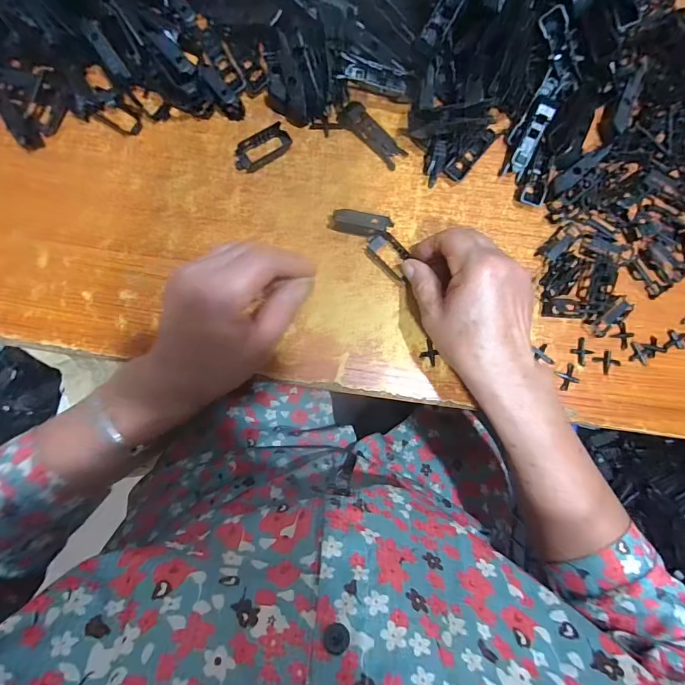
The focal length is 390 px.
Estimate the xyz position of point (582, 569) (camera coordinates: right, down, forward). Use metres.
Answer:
(0.166, 0.157, 0.269)

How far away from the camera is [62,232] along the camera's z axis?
1.052ft

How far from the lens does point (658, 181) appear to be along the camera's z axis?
34.6 centimetres

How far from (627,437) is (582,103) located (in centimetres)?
65.2

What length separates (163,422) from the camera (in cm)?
24.7

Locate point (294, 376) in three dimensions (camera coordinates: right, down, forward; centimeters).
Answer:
(-3.9, 2.8, 32.2)

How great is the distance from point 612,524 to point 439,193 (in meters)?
0.29

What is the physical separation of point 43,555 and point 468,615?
26.3 centimetres

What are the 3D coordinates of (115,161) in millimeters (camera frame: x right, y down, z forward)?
(-193, -154, 331)

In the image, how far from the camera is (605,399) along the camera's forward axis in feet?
1.10

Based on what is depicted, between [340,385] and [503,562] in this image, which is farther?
[340,385]

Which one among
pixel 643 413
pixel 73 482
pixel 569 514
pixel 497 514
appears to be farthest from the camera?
pixel 497 514

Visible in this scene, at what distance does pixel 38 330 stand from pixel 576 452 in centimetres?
41.8

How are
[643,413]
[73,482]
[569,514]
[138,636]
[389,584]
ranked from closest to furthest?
[138,636]
[389,584]
[73,482]
[569,514]
[643,413]

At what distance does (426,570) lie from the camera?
0.728 ft

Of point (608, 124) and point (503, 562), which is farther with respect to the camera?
point (608, 124)

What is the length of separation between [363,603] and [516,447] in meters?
0.14

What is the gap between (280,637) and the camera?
18.2cm

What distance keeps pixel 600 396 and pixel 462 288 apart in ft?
0.59

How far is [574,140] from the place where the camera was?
0.34 m

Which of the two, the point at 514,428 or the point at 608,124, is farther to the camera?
the point at 608,124

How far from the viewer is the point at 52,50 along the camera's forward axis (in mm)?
301

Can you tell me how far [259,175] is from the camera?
337mm
